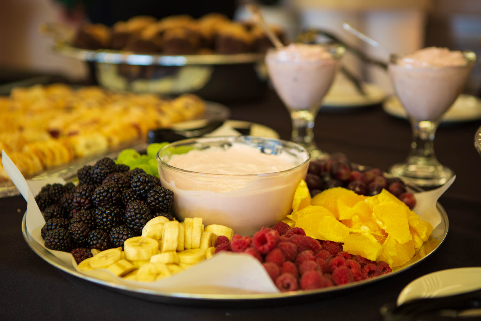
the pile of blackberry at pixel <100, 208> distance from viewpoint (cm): 65.5
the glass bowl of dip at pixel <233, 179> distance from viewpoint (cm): 65.9
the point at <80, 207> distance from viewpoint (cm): 67.2
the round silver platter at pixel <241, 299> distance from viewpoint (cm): 53.8
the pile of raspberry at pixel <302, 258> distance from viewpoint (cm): 58.1
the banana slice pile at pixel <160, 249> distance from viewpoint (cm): 62.4
